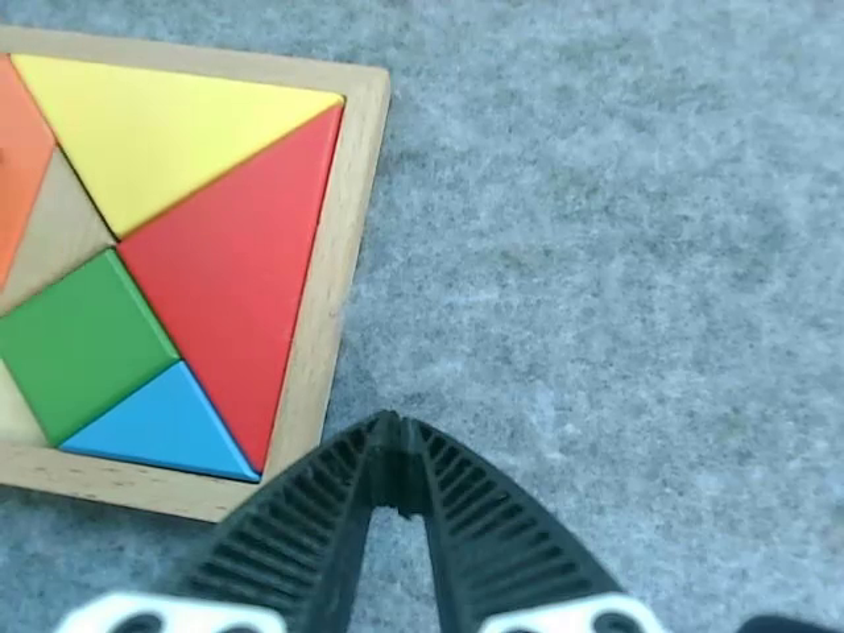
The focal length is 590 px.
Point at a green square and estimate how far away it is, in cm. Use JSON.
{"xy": [86, 342], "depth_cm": 14.0}
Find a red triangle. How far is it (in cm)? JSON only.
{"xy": [218, 267], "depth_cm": 14.5}
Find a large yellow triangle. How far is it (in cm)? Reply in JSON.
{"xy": [145, 135], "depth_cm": 15.4}
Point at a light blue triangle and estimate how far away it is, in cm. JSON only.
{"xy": [168, 427], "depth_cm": 13.5}
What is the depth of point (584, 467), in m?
0.139
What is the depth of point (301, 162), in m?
0.151
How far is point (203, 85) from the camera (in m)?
0.158
